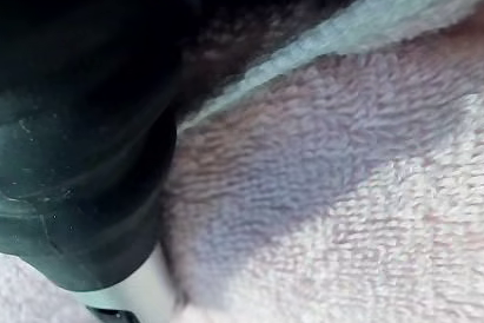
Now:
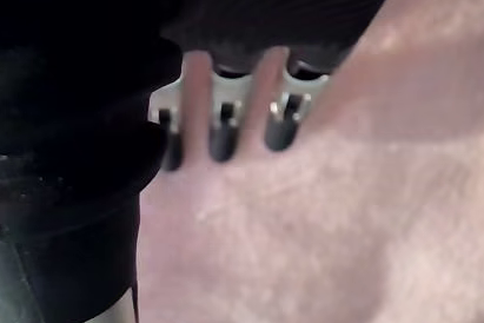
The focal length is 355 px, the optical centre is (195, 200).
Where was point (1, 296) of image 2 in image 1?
on the gripper
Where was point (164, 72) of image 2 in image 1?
on the gripper
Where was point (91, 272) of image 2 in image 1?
on the gripper
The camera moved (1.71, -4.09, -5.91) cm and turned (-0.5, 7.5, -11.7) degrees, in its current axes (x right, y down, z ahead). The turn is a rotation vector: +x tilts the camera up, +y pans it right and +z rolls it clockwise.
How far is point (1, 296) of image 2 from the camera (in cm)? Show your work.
Match in image 1: it moves with the camera, so can't triangulate
Depth ≈ 6.8 cm
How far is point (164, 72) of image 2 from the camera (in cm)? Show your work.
Match in image 1: it moves with the camera, so can't triangulate
Depth ≈ 6.1 cm
